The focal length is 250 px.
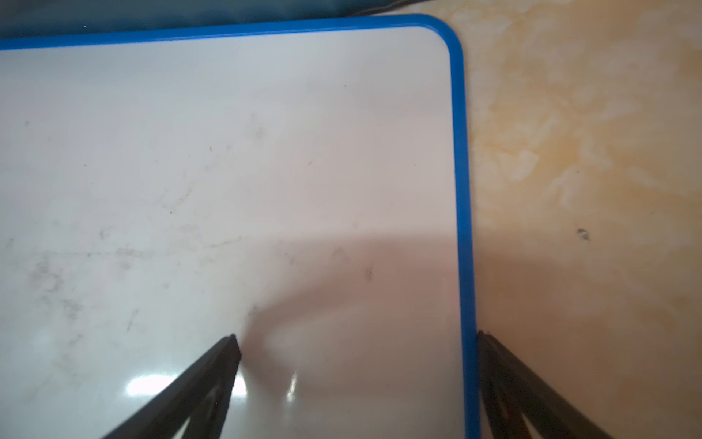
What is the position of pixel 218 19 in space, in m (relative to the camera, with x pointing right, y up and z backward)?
(-0.065, 0.091, -0.121)

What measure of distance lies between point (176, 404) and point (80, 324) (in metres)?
0.08

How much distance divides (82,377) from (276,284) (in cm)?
8.8

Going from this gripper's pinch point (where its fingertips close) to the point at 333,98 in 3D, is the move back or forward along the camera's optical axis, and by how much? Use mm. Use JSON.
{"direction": "forward", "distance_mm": 21}

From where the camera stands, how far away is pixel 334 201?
0.365 feet

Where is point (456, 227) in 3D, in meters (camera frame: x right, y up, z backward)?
(0.045, -0.005, -0.103)

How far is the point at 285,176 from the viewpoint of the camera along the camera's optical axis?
4.44 inches

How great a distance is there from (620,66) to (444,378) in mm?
134

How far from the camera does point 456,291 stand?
10.1cm

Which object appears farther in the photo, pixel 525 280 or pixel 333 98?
pixel 333 98

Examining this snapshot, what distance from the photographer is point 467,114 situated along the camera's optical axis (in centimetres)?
10.7

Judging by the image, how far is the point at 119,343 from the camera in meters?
0.10

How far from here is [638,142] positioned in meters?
0.09

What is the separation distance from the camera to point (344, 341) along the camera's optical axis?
0.11 meters

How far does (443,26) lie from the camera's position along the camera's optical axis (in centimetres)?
11.3

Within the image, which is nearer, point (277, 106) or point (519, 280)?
point (519, 280)

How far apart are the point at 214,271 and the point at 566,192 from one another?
0.15 meters

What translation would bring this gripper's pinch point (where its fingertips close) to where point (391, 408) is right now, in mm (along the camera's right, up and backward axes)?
(17, -25, -8)

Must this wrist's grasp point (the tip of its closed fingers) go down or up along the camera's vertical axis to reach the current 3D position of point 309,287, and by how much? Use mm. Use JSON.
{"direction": "up", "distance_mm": 21}

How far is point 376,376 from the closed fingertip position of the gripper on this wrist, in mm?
20

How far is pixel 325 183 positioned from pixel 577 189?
0.10 m

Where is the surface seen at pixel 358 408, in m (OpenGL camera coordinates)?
(0.004, -0.077, -0.105)

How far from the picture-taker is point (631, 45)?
95 mm

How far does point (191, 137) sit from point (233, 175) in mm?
28
